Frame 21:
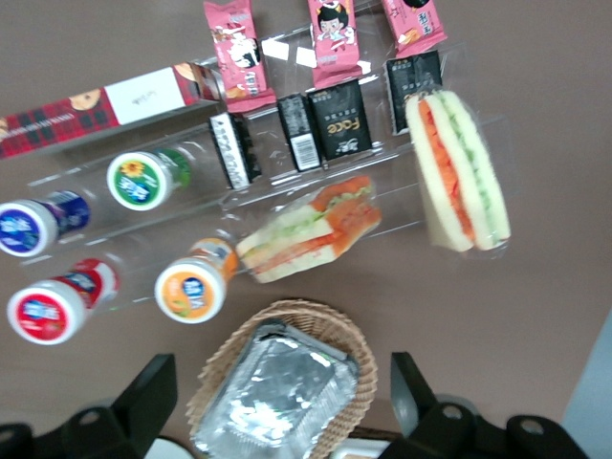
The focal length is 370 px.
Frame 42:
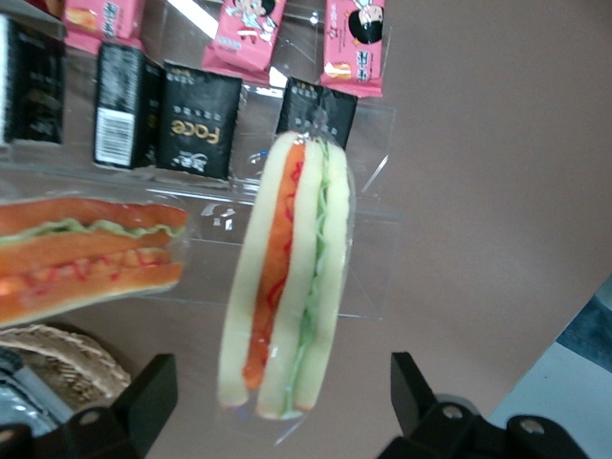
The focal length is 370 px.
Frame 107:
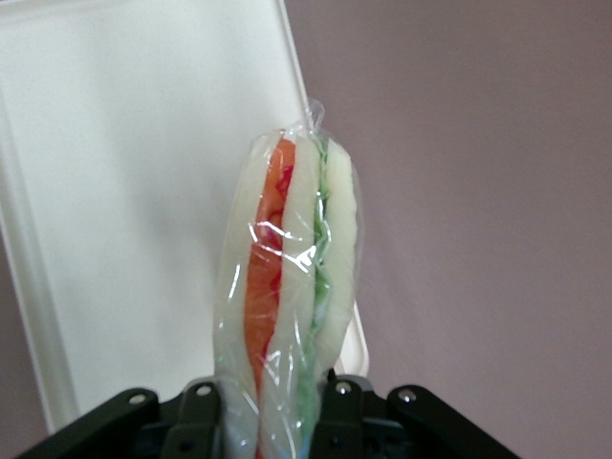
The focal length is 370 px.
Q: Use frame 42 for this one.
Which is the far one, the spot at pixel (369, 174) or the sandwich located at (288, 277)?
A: The spot at pixel (369, 174)
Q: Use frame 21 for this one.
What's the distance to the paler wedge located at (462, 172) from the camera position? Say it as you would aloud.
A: Twenty-nine centimetres
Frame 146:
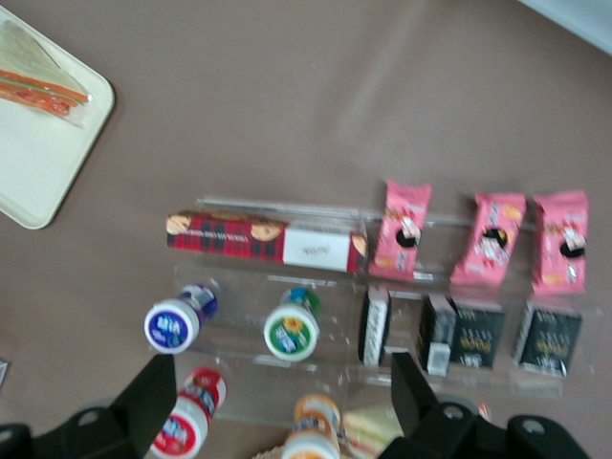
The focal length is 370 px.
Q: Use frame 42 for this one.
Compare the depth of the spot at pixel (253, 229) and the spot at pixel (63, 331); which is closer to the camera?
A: The spot at pixel (253, 229)
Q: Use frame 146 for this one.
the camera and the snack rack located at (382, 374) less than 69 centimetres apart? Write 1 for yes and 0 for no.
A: 1
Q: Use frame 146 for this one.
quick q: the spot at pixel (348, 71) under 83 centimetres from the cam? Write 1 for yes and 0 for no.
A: 1
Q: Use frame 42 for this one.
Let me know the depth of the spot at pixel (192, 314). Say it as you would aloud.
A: Forty-one centimetres
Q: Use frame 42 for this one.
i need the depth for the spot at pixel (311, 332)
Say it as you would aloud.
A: Seventeen centimetres
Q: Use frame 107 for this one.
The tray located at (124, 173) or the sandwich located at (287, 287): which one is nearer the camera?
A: The sandwich
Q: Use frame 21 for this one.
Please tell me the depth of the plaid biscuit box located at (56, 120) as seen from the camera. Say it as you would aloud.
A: Thirty-eight centimetres
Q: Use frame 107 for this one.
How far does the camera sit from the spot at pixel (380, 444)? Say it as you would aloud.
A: Eight centimetres
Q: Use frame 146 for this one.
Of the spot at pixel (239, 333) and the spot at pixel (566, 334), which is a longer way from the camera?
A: The spot at pixel (239, 333)
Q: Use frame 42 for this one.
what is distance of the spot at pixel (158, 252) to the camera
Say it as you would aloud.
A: Twenty-one centimetres
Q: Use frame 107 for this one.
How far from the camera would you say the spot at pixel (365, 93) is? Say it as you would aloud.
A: Thirty-one centimetres
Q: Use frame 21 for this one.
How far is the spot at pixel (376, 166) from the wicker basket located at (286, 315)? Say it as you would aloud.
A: Twenty-four centimetres
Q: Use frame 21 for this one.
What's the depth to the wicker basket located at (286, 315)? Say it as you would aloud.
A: Fifty-one centimetres
